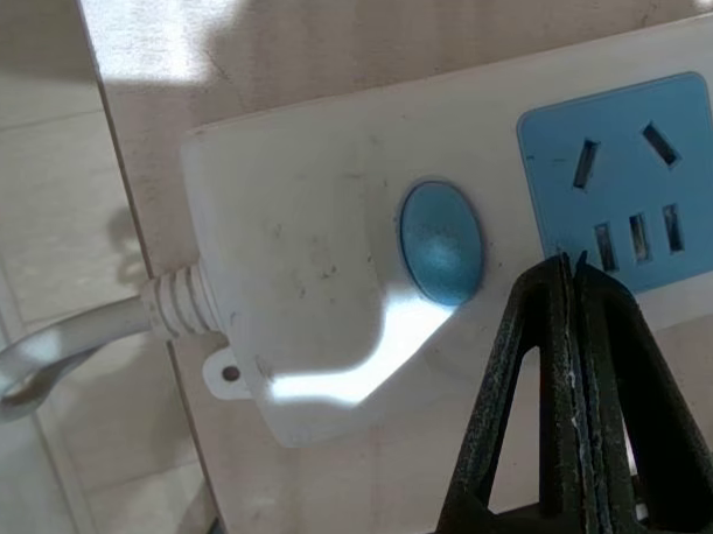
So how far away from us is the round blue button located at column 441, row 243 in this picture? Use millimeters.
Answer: 119 mm.
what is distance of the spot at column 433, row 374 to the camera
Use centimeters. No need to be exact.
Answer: Depth: 13 cm.
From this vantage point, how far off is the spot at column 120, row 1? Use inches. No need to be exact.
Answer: Its depth is about 6 in.
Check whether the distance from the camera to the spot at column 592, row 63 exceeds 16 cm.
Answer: no
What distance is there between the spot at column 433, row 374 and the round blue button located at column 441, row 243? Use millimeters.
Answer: My estimate is 23 mm.
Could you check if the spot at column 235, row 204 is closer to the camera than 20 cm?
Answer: yes
